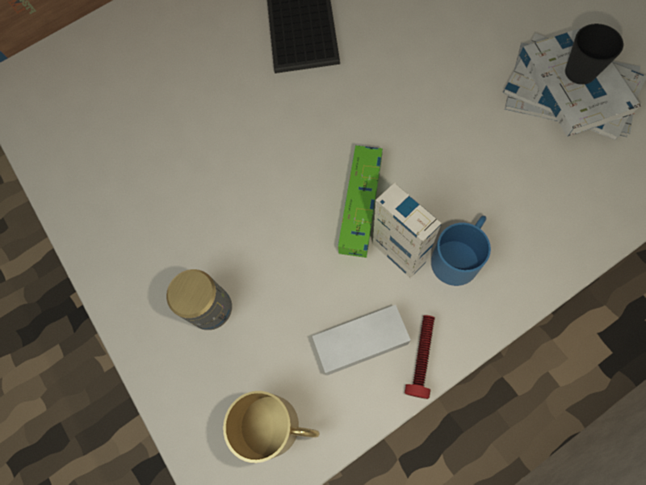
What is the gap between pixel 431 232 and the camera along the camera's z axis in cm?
67.2

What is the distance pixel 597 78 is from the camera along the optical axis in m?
0.890

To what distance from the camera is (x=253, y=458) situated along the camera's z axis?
686mm

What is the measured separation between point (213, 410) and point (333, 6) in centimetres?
81.2

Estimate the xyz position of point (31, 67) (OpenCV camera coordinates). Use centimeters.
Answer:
(-60.2, -36.1, 104.7)

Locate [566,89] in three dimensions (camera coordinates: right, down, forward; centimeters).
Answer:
(42.6, -26.8, 88.7)

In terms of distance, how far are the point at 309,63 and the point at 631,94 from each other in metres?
0.575

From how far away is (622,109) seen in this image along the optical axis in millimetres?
866

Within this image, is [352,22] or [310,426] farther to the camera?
[352,22]

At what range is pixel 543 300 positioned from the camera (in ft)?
2.665

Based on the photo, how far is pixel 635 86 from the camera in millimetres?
906

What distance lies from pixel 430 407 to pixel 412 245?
2.851 ft

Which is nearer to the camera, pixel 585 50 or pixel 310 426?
pixel 310 426

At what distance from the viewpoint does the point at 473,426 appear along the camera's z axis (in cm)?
140.4

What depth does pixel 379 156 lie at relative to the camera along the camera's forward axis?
876 millimetres

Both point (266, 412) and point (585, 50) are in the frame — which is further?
point (585, 50)

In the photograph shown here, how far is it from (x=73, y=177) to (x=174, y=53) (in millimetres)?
320
